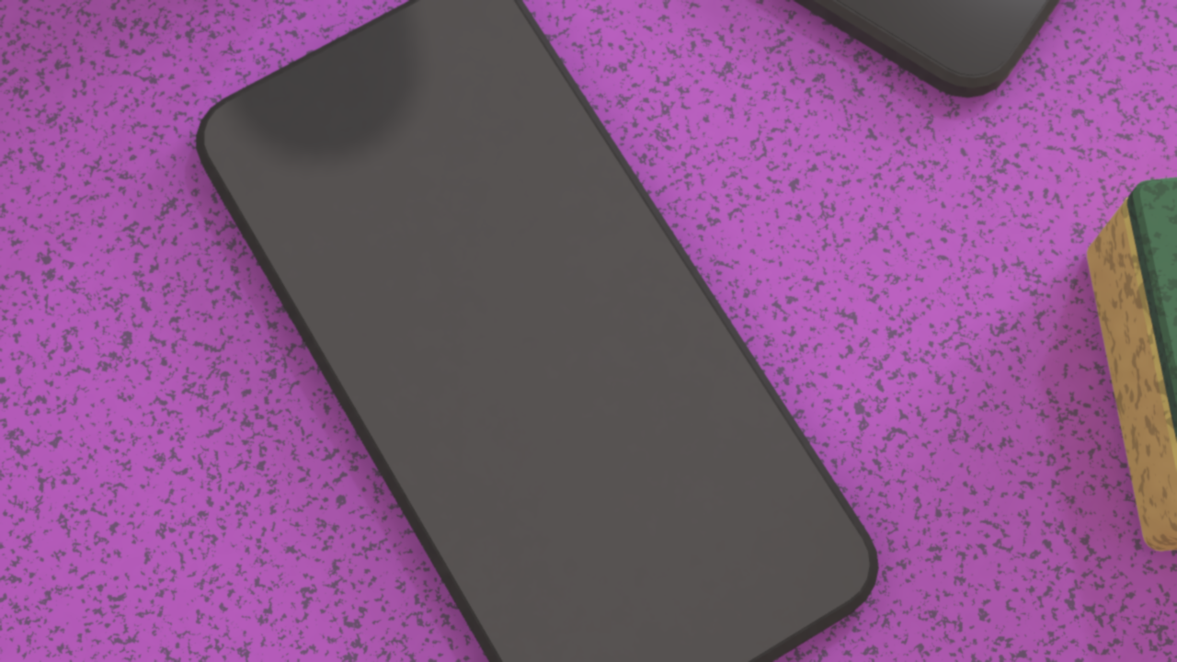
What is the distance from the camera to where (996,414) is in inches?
14.69

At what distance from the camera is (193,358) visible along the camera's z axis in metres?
0.38

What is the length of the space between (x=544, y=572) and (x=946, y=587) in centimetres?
7.7

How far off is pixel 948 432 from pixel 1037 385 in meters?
0.02

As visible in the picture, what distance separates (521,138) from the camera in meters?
0.38

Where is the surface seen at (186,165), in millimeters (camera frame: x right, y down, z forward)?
(-82, -33, 387)

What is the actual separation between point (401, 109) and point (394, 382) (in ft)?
0.19

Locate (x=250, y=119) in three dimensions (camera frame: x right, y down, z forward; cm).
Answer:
(-6.8, -4.2, 38.1)

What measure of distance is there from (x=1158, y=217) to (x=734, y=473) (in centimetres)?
9.1

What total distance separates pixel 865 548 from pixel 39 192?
17.9 centimetres

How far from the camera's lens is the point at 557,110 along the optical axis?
38.2 cm

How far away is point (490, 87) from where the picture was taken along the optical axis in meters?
0.38

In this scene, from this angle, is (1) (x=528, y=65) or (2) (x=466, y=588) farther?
(1) (x=528, y=65)

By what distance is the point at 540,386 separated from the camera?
36.5 cm

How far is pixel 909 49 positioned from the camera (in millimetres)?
387

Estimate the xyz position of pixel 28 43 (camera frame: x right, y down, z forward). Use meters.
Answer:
(-0.116, -0.059, 0.394)

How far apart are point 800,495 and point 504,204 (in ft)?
0.27

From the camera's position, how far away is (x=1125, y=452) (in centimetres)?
37.1

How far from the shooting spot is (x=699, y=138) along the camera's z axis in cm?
39.0
